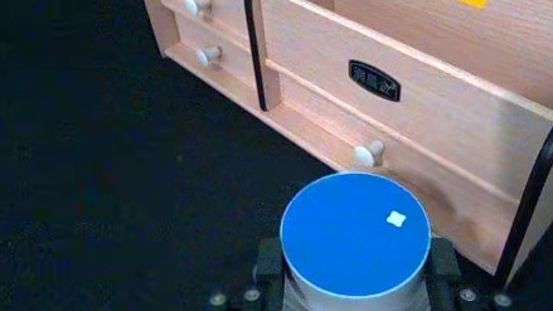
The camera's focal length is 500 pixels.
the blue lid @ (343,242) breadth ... 1.8 in
